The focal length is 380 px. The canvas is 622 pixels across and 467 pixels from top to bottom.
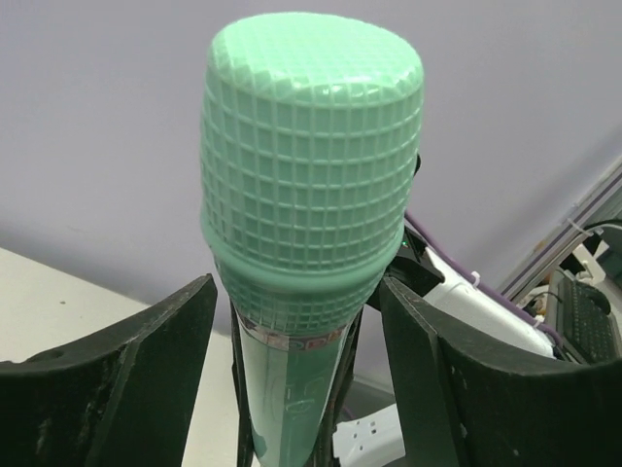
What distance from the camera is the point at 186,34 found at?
0.538 metres

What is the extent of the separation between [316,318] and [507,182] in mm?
652

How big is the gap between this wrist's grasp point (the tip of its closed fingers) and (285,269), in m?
0.059

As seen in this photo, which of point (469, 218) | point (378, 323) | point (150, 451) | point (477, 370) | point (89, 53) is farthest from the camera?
point (378, 323)

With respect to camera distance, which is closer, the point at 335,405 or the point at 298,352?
the point at 298,352

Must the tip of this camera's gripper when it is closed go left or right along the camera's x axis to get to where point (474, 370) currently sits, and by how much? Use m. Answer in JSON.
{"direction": "right", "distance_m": 0.033}

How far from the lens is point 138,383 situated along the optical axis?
84 millimetres

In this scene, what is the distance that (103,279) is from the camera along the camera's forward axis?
0.750 m

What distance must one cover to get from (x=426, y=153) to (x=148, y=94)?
0.450 m

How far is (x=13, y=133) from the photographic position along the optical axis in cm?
61.8

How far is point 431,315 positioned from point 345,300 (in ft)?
0.077

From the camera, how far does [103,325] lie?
66.8 cm

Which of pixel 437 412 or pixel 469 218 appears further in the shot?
pixel 469 218

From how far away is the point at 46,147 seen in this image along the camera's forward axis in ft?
2.067

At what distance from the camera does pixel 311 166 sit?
0.250 feet

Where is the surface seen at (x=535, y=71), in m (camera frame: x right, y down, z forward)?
(0.329, -0.246, 0.557)

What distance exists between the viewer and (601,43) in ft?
1.778

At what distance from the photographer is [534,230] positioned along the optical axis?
705mm

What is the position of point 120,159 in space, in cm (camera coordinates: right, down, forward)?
(-32.6, -13.3, 63.7)

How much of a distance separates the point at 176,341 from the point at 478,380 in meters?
0.080

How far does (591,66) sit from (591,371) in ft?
2.282

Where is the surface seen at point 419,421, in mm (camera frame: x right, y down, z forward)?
(26, 46, 94)

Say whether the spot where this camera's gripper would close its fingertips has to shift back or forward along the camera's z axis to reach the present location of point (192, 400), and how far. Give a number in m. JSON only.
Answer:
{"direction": "back", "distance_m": 0.029}

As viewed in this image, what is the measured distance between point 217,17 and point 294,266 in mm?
553

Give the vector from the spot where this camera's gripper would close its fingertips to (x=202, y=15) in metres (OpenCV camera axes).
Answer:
(-0.148, -0.329, 0.376)

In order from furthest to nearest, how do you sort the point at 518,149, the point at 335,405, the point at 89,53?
the point at 518,149 > the point at 89,53 > the point at 335,405

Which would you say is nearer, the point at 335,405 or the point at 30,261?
the point at 335,405
